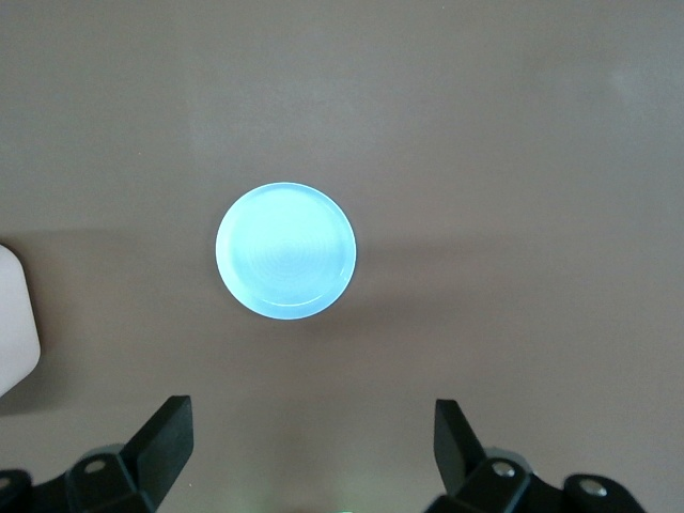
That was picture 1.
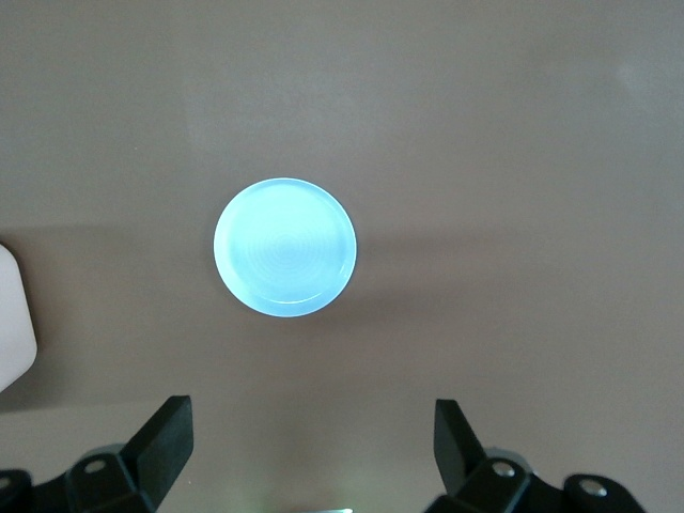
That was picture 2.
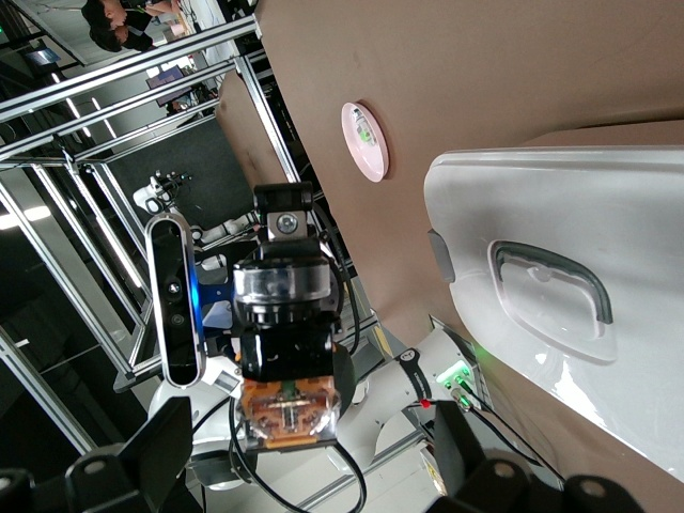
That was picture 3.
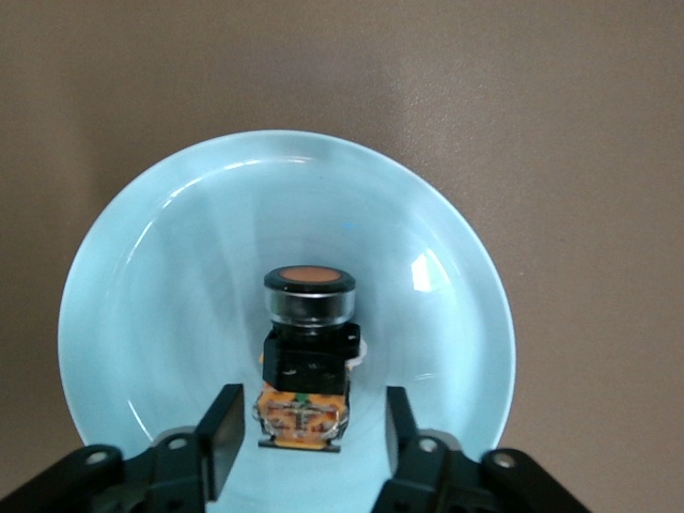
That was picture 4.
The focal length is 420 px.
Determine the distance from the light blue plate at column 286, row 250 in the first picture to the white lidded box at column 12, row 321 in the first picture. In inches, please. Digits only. 13.8
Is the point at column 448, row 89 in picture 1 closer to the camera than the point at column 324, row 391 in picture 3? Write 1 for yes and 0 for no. 0
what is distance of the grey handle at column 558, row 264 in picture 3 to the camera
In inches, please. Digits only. 12.3
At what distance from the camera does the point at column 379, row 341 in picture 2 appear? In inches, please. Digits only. 23.2
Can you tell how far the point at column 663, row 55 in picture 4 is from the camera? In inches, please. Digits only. 6.1
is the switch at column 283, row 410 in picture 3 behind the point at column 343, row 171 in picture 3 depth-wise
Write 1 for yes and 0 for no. 0
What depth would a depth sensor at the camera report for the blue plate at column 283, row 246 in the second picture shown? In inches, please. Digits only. 21.6
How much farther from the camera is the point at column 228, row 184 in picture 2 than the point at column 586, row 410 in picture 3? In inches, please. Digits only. 7.2
